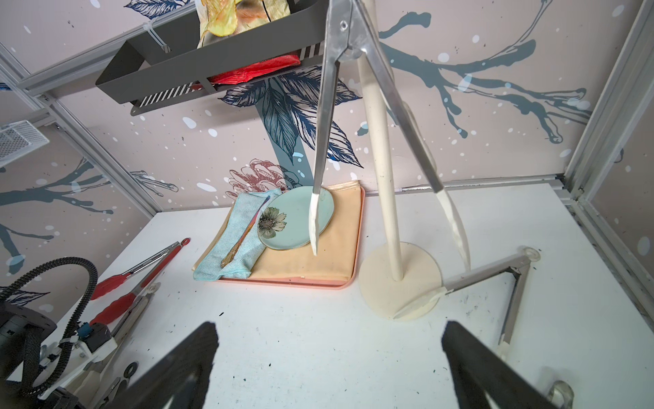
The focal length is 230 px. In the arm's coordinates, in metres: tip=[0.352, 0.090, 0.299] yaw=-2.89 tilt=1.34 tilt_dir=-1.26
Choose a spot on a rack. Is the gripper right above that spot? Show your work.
Rack: pixel (153, 78)
Spot straight below the gripper: below the picture
Gap right in the picture: about -0.256 m
Gap up in the picture: about 0.329 m
Picture right, in the arm's axes = (cos(yaw), sin(yaw)) = (cos(-2.89), sin(-2.89)) = (-0.969, -0.249)
Picture up, in the arm's axes = (-sin(yaw), cos(yaw)) = (0.249, -0.969)
Move = gap right * picture right + gap up * picture up = -0.256 * (-0.969, -0.249) + 0.329 * (0.249, -0.969) = (0.330, -0.255) m
Target = tip + move = (0.352, 0.090) + (0.330, -0.255) = (0.682, -0.165) m
Distance to move = sqrt(0.330^2 + (-0.255)^2) = 0.417 m
Lined up (within 0.02 m)? 0.417 >= 0.02, so no
